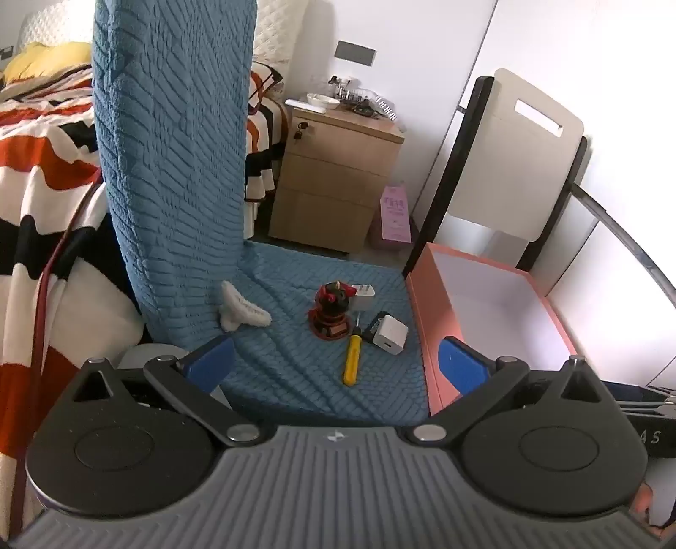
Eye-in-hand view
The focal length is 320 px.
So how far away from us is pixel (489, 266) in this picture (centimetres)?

68.0

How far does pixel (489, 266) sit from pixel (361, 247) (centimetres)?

75.5

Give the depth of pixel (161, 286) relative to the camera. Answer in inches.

11.3

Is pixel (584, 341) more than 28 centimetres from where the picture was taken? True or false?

True.

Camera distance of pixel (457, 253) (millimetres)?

667

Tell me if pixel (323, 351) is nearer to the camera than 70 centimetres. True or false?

True.

